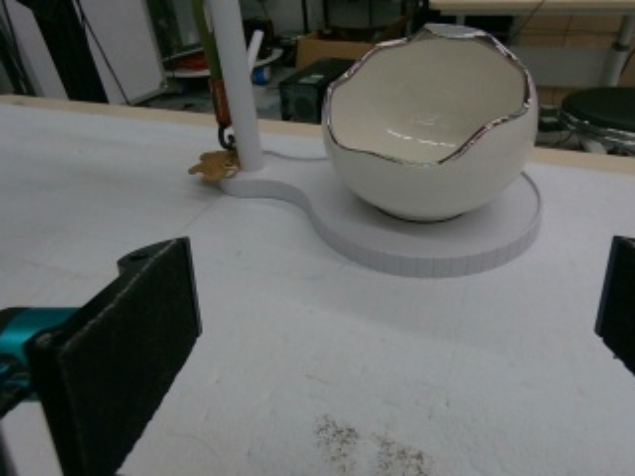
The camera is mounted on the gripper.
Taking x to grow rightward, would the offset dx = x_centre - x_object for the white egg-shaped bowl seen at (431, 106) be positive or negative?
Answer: negative
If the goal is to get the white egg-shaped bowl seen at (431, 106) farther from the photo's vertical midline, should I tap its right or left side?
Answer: left
